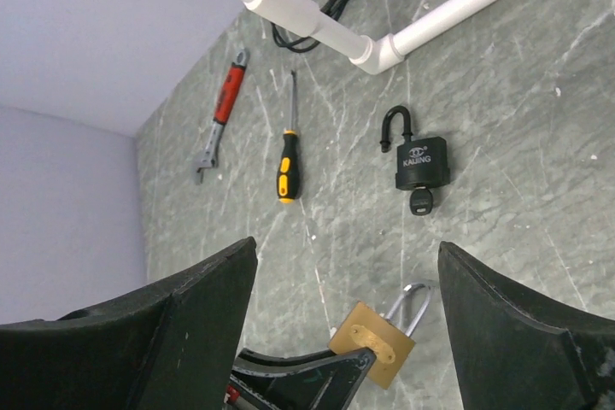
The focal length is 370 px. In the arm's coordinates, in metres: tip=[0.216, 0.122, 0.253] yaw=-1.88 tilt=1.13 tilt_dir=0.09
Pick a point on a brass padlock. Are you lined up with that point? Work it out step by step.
Brass padlock: pixel (366, 330)
Spot straight below the gripper: (525, 248)
Gap right in the picture: about -0.114 m
Gap up in the picture: about -0.074 m
Picture right, in the arm's axes = (cos(yaw), sin(yaw)) = (cos(-1.88), sin(-1.88)) = (-0.304, -0.953)
Picture up, in the arm's axes = (-sin(yaw), cos(yaw)) = (0.953, -0.304)
Move = gap right * picture right + gap up * picture up = -0.114 * (-0.304, -0.953) + (-0.074) * (0.953, -0.304) = (-0.036, 0.131) m
Goal = tip + move = (0.216, 0.122) + (-0.036, 0.131) = (0.180, 0.253) m
Distance to move = sqrt((-0.036)^2 + 0.131^2) = 0.136 m
Lined up (within 0.02 m)? 0.136 >= 0.02, so no
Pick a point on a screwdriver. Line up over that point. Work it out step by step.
Screwdriver: pixel (288, 171)
Spot straight below the gripper: (525, 248)
Gap right in the picture: about -0.296 m
Gap up in the picture: about 0.104 m
Picture right, in the arm's axes = (cos(yaw), sin(yaw)) = (cos(-1.88), sin(-1.88)) = (-0.304, -0.953)
Picture up, in the arm's axes = (-sin(yaw), cos(yaw)) = (0.953, -0.304)
Move = gap right * picture right + gap up * picture up = -0.296 * (-0.304, -0.953) + 0.104 * (0.953, -0.304) = (0.189, 0.250) m
Goal = tip + move = (0.216, 0.122) + (0.189, 0.250) = (0.405, 0.372) m
Distance to move = sqrt(0.189^2 + 0.250^2) = 0.313 m
Lined up before moving (within 0.02 m)? 0.313 >= 0.02, so no
